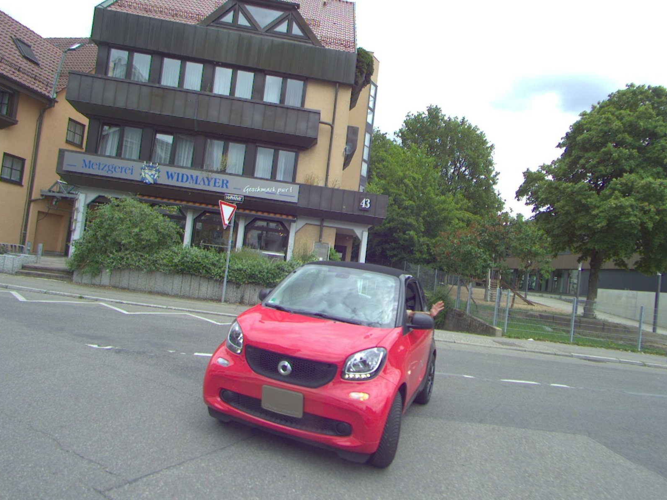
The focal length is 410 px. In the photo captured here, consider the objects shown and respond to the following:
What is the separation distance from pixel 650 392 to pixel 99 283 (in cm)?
1360

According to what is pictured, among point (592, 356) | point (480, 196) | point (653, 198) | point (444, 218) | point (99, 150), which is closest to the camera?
point (592, 356)

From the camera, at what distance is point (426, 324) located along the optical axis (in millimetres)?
3642

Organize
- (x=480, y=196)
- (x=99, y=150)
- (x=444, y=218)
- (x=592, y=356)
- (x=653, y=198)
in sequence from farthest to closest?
(x=480, y=196) → (x=444, y=218) → (x=99, y=150) → (x=653, y=198) → (x=592, y=356)

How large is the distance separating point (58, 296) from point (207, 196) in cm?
674

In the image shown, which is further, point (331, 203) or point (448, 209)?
point (448, 209)

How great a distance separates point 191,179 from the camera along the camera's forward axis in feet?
51.4

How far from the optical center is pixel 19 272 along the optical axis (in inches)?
475

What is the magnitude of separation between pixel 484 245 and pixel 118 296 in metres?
12.9

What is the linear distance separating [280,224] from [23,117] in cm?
1353

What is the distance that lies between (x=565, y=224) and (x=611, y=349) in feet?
20.1

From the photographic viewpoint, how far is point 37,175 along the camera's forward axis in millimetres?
20912

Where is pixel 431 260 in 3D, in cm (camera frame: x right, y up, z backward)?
(603, -61, -2520)

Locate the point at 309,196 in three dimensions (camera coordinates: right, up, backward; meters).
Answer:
(-0.92, 2.01, -16.06)

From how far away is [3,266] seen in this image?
12.1 m

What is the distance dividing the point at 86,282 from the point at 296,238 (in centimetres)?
742

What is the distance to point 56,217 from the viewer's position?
877 inches

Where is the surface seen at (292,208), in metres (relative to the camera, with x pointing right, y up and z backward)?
(-1.59, 1.56, -16.10)

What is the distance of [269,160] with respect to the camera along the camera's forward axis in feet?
56.0

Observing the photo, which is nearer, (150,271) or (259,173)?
(150,271)

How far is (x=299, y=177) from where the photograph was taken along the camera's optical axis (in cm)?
1680

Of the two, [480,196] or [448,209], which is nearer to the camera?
[448,209]

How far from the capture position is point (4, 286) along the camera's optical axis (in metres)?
10.2
